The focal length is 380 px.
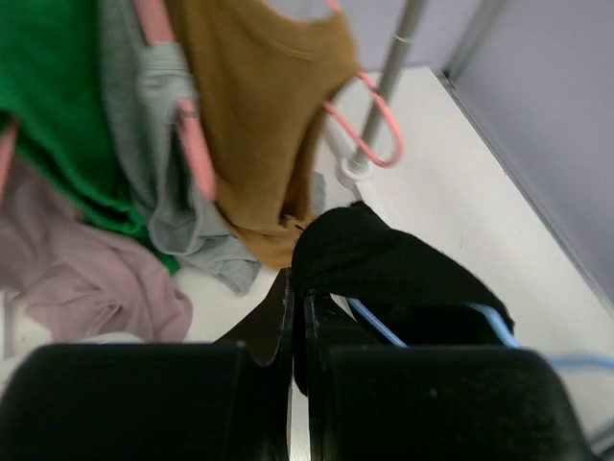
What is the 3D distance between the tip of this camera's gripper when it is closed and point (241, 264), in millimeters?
336

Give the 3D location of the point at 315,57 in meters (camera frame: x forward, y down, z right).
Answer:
(0.256, -0.121, 0.005)

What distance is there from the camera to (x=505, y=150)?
0.77m

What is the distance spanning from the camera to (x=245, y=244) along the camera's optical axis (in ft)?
1.57

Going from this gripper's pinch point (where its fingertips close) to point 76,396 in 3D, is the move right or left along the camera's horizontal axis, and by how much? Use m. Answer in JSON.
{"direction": "left", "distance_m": 0.018}

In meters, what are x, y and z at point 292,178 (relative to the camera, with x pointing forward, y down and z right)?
(0.364, -0.054, -0.016)

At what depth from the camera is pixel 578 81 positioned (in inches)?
24.16

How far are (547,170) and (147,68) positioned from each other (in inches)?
28.72

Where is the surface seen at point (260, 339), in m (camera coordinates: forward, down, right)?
(0.081, 0.023, -0.010)

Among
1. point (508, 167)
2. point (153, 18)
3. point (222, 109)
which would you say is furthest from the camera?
point (508, 167)

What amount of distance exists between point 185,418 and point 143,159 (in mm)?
441

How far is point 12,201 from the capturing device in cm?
39.3

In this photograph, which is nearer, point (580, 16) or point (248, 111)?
point (248, 111)

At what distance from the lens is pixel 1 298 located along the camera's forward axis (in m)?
0.43

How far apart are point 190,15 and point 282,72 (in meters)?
0.14

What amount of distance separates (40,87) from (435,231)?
530mm

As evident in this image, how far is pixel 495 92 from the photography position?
76.4cm

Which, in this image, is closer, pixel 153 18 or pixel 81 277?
pixel 153 18

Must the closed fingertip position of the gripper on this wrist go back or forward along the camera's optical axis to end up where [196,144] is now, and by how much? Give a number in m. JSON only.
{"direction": "forward", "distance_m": 0.066}

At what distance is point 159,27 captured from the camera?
213 millimetres

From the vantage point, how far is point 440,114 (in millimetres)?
746

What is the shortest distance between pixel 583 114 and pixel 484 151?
161 millimetres

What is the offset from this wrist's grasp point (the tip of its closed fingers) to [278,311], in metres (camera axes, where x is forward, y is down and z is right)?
(-0.050, 0.001, -0.006)

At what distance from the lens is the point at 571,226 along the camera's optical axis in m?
0.68

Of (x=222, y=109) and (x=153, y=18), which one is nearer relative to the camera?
(x=153, y=18)

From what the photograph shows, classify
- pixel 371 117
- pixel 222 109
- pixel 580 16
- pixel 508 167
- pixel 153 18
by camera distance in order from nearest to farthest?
1. pixel 153 18
2. pixel 222 109
3. pixel 371 117
4. pixel 580 16
5. pixel 508 167

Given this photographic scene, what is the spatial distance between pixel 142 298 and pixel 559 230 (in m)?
0.71
